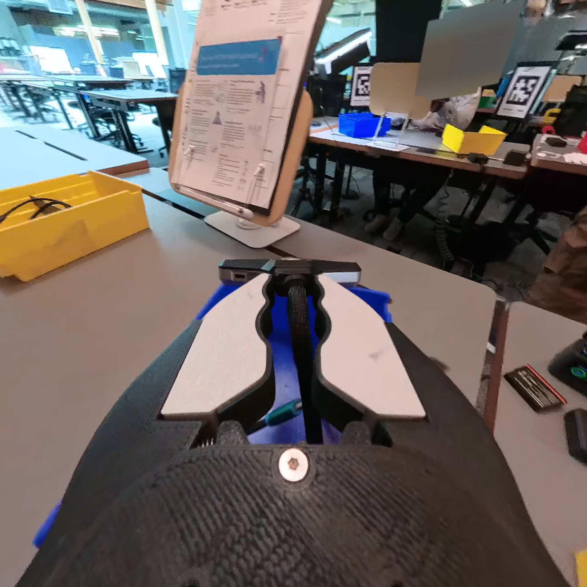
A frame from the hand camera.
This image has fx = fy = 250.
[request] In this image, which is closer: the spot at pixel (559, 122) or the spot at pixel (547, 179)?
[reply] The spot at pixel (547, 179).
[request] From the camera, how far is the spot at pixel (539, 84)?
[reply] 1.59 m.
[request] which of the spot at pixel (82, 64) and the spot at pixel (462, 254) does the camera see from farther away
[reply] The spot at pixel (82, 64).
